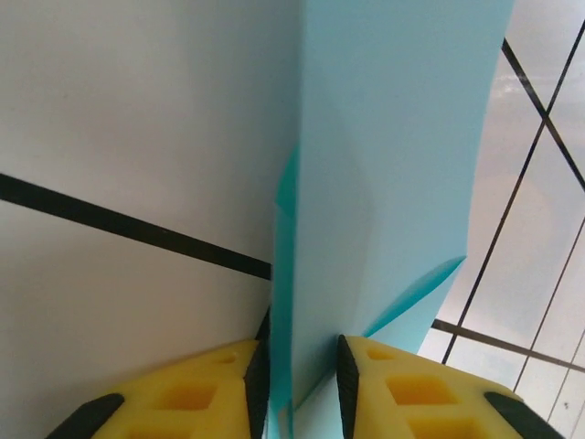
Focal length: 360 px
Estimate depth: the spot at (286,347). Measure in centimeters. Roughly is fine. 9
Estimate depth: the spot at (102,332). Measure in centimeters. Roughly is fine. 7
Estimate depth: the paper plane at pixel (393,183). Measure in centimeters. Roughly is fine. 10
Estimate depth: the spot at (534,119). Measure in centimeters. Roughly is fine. 15
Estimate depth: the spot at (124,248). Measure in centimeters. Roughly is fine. 7
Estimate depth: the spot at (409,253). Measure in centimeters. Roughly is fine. 12
